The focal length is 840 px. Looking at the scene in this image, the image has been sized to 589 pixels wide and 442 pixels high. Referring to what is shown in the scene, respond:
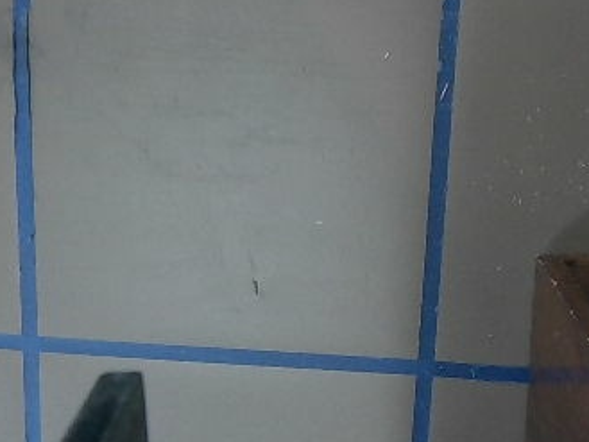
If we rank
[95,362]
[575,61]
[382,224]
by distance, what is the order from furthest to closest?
[95,362], [382,224], [575,61]

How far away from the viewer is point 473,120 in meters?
0.456

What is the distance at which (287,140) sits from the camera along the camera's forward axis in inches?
18.52

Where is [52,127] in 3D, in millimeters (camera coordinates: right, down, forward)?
(-138, -53, 484)

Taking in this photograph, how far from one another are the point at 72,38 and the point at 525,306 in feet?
0.978

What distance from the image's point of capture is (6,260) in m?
0.507

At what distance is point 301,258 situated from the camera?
48.6 cm

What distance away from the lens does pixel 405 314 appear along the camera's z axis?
0.487 metres

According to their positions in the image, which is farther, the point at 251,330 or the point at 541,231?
the point at 251,330

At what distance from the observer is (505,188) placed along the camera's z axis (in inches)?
18.23

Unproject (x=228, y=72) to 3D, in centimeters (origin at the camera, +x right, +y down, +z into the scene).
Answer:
(-3.7, -8.3, 46.5)

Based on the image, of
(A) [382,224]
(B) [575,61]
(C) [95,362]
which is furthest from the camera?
(C) [95,362]

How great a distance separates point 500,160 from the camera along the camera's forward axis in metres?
0.459

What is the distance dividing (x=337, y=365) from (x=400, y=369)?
1.45 inches

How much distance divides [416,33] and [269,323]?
0.615ft

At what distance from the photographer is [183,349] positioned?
508 millimetres

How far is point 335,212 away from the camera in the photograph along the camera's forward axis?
47.7 cm

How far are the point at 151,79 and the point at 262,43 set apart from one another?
66mm

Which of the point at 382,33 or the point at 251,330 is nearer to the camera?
the point at 382,33

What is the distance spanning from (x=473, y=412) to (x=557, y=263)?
0.107 metres

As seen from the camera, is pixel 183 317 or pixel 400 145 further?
pixel 183 317

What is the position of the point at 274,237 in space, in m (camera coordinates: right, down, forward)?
(-0.011, 0.009, 0.485)

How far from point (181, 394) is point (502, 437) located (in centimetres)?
19.3
